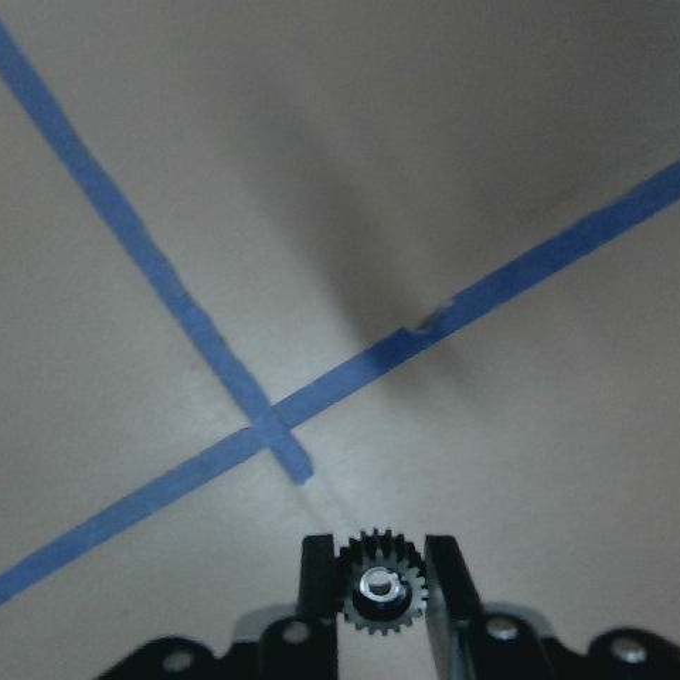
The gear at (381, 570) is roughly 2 cm across.
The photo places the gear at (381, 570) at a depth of 15 cm.
